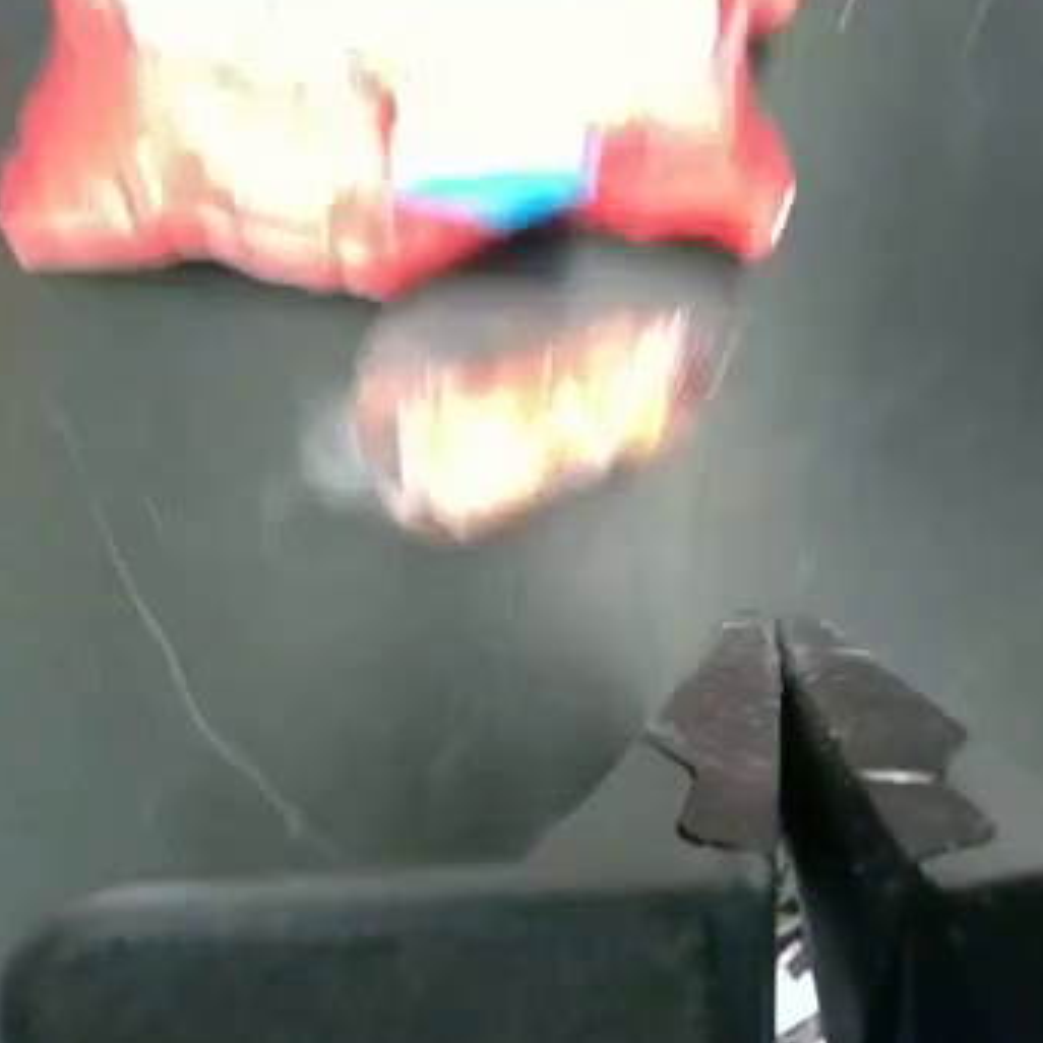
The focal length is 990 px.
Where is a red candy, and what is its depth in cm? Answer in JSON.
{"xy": [297, 114], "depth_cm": 16.5}
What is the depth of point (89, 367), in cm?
16.0
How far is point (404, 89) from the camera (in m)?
0.165
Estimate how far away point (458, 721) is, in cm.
16.1
